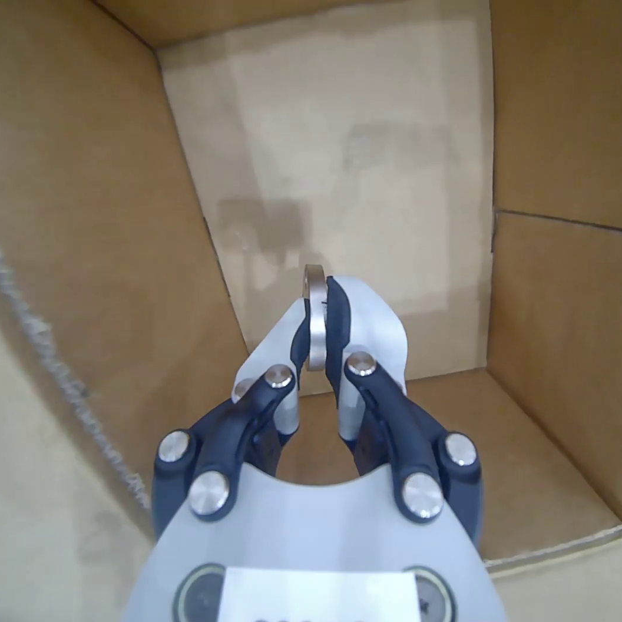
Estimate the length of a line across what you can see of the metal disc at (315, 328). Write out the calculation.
Actual size ≈ 4.6 cm
Edges: (315, 265), (315, 370)
Apparent size = 370 − 265 = 105 px
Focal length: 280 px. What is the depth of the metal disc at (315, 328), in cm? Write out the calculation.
Distance from the camera = focal length × actual size ÷ apparent size = 280 × 4.6 ÷ 105 = 12.3 cm
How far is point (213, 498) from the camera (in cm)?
5.5
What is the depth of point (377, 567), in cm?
4.9
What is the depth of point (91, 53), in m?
0.115
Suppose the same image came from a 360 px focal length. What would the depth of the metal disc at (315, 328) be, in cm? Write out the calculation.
Distance from the camera = focal length × actual size ÷ apparent size = 360 × 4.6 ÷ 105 = 15.8 cm
